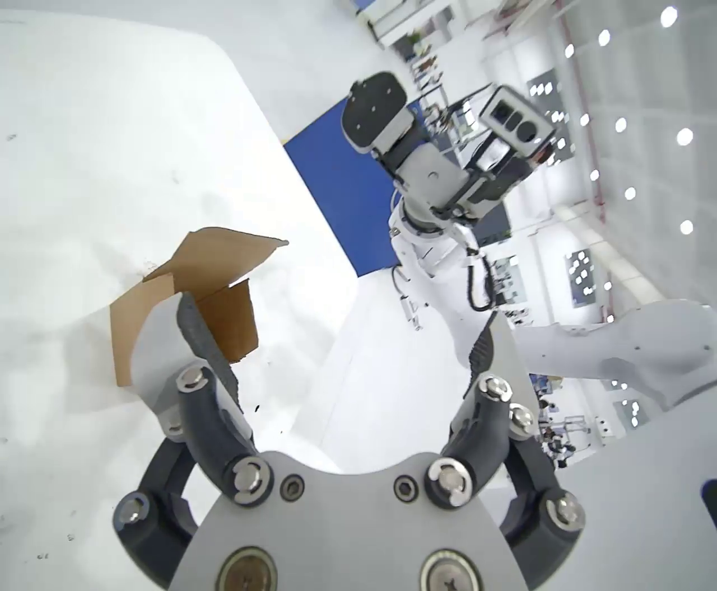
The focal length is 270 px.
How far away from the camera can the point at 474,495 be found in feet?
0.20

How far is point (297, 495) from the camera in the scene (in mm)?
58

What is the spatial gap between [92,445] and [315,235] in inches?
19.06

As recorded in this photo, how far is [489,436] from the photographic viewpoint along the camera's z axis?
0.07 m

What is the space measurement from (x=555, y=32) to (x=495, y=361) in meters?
8.96

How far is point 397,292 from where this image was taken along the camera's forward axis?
284.7cm

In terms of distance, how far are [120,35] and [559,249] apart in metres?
7.75

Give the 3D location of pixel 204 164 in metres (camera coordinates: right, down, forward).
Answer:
(-0.215, -0.206, 0.387)

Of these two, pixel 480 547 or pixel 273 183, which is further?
pixel 273 183

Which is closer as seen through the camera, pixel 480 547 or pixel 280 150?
pixel 480 547

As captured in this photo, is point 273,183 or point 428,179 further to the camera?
point 273,183

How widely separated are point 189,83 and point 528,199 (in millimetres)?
7880

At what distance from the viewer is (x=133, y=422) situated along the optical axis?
241 mm

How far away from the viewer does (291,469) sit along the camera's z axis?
0.204ft

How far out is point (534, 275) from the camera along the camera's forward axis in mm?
6215

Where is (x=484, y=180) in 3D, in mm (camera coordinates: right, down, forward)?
(107, -96, 207)

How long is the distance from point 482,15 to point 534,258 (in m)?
5.56

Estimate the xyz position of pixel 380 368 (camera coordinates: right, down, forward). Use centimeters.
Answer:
(24.6, 51.3, 209.2)

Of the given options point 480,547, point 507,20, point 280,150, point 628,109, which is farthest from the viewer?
point 507,20

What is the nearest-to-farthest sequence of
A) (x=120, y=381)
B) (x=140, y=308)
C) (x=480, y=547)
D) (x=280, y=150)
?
(x=480, y=547), (x=140, y=308), (x=120, y=381), (x=280, y=150)

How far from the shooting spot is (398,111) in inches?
8.57

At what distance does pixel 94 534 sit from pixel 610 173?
8540 mm

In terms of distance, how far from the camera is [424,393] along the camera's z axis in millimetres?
2687
